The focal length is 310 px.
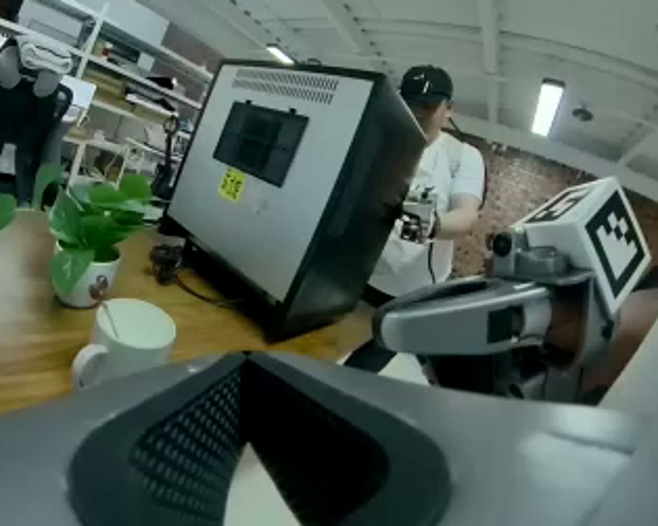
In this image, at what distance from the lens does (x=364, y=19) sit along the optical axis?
2880mm

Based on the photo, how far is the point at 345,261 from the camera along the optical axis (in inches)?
25.19

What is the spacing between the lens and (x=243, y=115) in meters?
0.58

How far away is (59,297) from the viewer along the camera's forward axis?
1.120ft

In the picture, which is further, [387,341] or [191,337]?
[191,337]

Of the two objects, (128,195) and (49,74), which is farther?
(49,74)

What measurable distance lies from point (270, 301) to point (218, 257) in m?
0.15

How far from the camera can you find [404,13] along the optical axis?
2.57 m

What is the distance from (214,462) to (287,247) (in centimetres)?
45.4

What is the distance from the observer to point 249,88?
1.875ft

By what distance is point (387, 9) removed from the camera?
2.57 metres

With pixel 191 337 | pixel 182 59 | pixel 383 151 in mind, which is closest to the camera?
pixel 191 337

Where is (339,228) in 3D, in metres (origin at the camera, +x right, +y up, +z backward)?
(0.019, 0.058, -0.544)

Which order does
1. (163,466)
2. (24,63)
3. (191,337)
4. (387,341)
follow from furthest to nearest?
(24,63)
(191,337)
(387,341)
(163,466)

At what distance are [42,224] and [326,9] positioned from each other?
3.29m

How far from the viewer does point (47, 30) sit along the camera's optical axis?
2.12 metres

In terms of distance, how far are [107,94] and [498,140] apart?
15.776 ft

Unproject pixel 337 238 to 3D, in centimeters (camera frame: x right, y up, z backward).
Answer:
(1.5, 4.1, -55.9)

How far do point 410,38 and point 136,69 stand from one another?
306.9 cm

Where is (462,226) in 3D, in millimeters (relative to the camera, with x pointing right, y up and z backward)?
(420, 104, -1003)

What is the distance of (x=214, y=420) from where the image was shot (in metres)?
0.09

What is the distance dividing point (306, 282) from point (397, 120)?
334 millimetres

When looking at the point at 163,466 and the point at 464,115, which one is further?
the point at 464,115
